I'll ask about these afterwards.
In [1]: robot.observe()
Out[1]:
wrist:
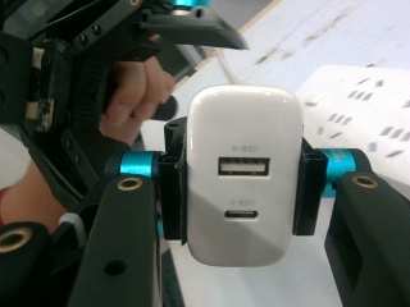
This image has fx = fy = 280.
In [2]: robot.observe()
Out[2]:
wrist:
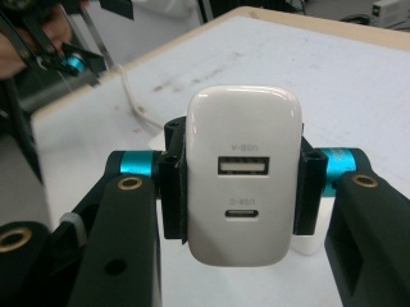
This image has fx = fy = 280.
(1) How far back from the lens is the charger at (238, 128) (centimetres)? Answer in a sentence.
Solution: Seen from the camera, the charger at (238, 128) lies at a depth of 9 cm.
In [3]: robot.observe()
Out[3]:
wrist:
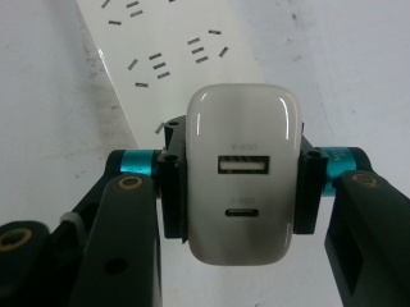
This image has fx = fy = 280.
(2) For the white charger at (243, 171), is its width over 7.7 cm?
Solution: No.
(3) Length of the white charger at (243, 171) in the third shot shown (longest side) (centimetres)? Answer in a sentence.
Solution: End to end, the white charger at (243, 171) in the third shot shown spans about 6 cm.
